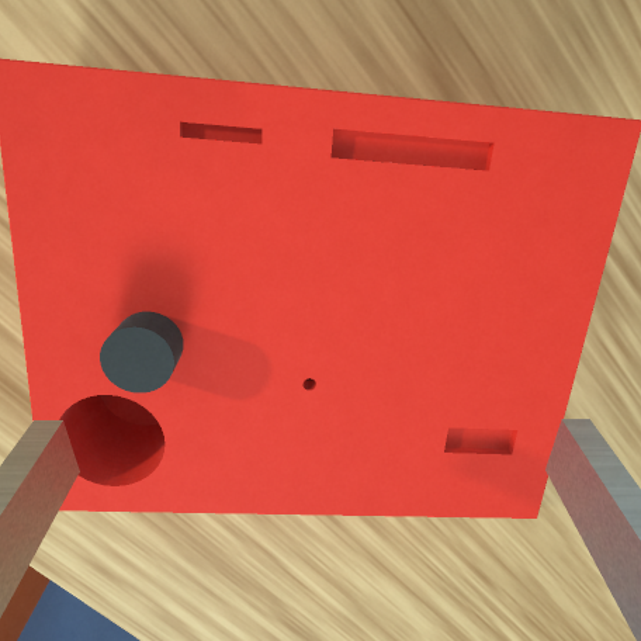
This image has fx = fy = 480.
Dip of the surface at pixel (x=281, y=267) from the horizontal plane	0 degrees
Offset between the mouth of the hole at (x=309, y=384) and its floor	0.3 inches
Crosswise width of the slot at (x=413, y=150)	0.3 inches
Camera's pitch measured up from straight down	21 degrees
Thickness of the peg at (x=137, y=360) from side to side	0.8 inches
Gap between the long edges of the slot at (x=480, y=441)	0.4 inches
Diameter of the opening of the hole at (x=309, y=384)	0.2 inches
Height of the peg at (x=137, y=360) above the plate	0.5 inches
